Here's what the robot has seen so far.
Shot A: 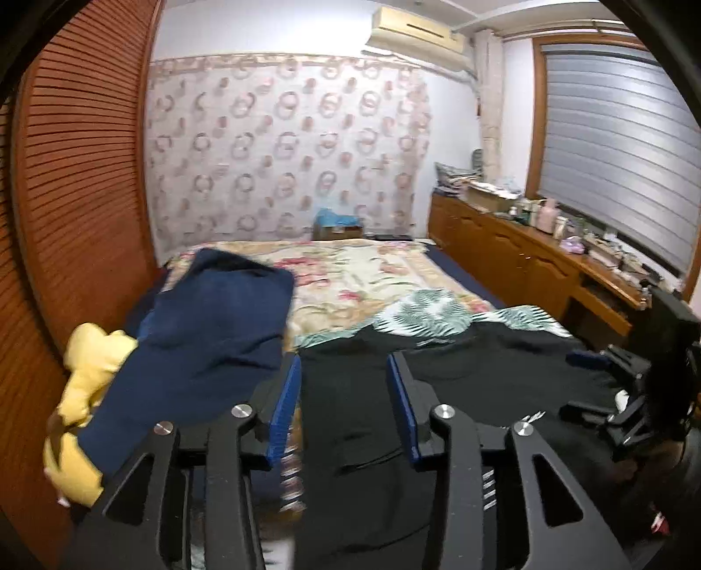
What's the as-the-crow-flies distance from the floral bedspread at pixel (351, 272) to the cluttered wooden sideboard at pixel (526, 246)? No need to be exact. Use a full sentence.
The floral bedspread at pixel (351, 272) and the cluttered wooden sideboard at pixel (526, 246) are 109 centimeters apart.
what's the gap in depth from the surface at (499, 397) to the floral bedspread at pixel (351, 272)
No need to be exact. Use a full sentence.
The additional distance from the camera to the floral bedspread at pixel (351, 272), beyond the surface at (499, 397), is 90 centimeters.
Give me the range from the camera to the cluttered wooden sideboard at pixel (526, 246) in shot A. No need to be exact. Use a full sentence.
The camera sees the cluttered wooden sideboard at pixel (526, 246) in shot A at a depth of 135 centimeters.
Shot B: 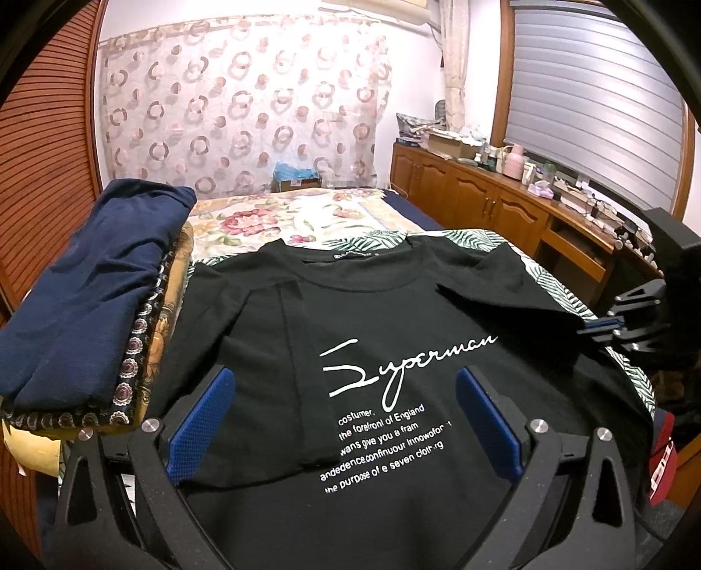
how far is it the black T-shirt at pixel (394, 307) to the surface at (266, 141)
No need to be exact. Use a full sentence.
The direct distance between the black T-shirt at pixel (394, 307) and the surface at (266, 141) works out to 191 centimeters.
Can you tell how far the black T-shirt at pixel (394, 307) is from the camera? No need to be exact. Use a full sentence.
By my estimate, the black T-shirt at pixel (394, 307) is 27 centimeters from the camera.
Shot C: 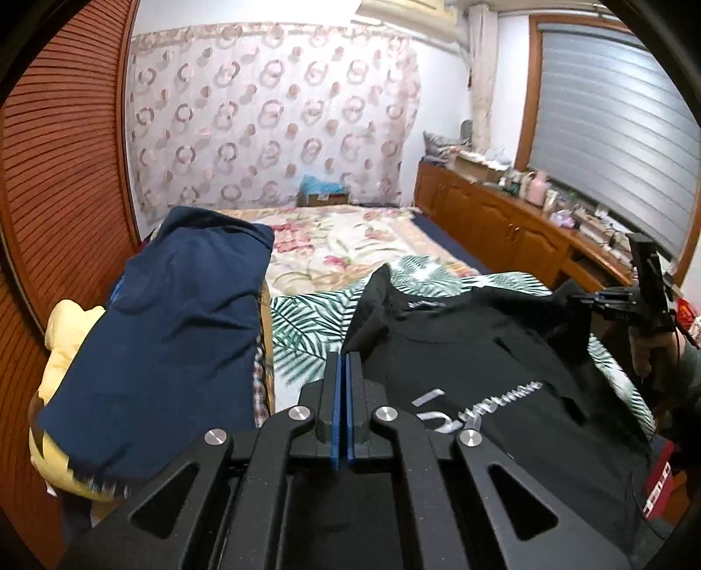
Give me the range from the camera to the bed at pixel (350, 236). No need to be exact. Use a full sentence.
Along the camera's viewing axis, the bed at pixel (350, 236) is 117 centimeters out.
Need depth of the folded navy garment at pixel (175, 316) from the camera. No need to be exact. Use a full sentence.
The distance from the camera to the folded navy garment at pixel (175, 316) is 19 centimeters.
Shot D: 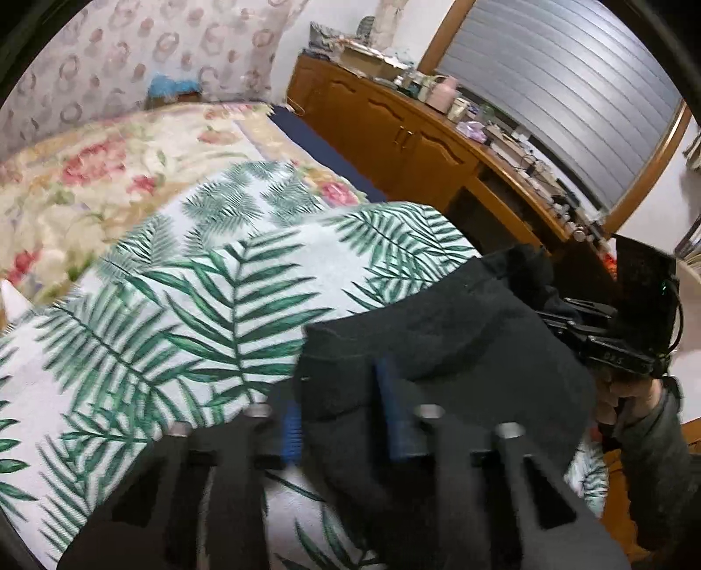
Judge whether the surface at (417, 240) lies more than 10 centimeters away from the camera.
yes
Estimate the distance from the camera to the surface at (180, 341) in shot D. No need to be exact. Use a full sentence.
The surface at (180, 341) in shot D lies at roughly 11 centimeters from the camera.
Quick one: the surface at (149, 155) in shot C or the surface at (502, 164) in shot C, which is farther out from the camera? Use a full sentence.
Between the surface at (502, 164) in shot C and the surface at (149, 155) in shot C, the greater distance from the camera belongs to the surface at (502, 164) in shot C.
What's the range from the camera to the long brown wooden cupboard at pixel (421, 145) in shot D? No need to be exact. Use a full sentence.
The distance between the lens and the long brown wooden cupboard at pixel (421, 145) in shot D is 109 centimeters.
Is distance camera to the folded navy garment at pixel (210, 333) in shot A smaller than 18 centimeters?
no
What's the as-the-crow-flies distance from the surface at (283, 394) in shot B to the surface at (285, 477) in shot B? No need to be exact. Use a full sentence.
The surface at (283, 394) in shot B and the surface at (285, 477) in shot B are 6 centimeters apart.
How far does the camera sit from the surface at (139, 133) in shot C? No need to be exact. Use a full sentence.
The distance from the camera to the surface at (139, 133) in shot C is 123 centimeters.
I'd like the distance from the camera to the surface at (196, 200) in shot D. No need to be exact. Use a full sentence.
The surface at (196, 200) in shot D is at a depth of 47 centimeters.
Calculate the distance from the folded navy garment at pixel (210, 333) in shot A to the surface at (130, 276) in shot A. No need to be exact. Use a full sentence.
The actual distance between the folded navy garment at pixel (210, 333) in shot A and the surface at (130, 276) in shot A is close to 87 centimeters.
